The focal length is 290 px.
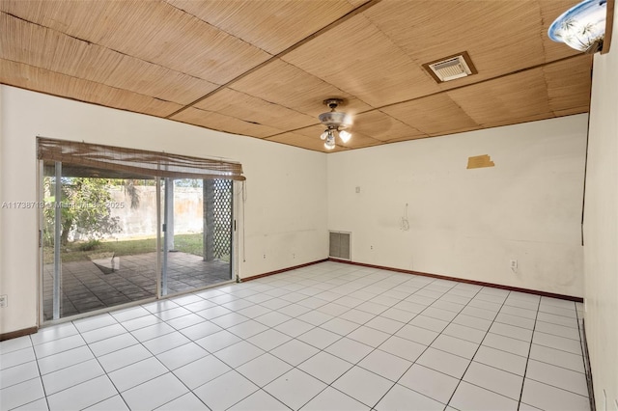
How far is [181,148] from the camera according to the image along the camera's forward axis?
4383 millimetres

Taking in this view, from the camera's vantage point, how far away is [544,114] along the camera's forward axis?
404 centimetres

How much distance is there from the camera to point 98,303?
149 inches

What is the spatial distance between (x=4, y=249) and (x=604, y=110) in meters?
5.21

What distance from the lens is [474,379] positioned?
2367 millimetres

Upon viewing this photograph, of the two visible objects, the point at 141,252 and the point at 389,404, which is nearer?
the point at 389,404

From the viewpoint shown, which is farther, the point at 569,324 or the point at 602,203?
the point at 569,324

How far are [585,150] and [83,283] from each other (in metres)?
7.00

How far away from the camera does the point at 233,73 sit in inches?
108

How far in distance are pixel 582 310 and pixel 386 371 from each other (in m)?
3.20

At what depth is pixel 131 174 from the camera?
3988 millimetres

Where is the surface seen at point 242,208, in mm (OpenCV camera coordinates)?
(-1205, 62, 5227)

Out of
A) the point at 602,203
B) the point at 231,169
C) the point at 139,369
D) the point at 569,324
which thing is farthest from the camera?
the point at 231,169

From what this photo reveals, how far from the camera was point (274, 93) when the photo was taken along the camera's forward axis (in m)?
3.22

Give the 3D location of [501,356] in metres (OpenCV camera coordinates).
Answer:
(1.82, 1.43, 2.71)

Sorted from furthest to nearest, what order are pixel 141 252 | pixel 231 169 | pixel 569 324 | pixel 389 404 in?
pixel 231 169, pixel 141 252, pixel 569 324, pixel 389 404

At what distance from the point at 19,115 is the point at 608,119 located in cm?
498

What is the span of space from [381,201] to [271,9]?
4.80 m

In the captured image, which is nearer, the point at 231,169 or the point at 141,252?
the point at 141,252

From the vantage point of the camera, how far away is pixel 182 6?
1.81 metres

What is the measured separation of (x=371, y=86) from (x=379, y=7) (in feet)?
4.03

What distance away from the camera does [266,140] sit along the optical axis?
222 inches

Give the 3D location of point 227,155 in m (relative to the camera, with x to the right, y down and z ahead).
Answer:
(-1.42, -0.87, 5.00)
